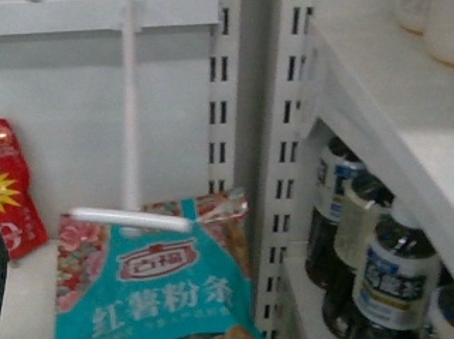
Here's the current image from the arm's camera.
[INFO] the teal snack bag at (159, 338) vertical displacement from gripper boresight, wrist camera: 30.6 cm down
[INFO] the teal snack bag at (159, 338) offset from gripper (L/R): 2.8 cm left
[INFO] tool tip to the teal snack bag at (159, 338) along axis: 23.0 cm
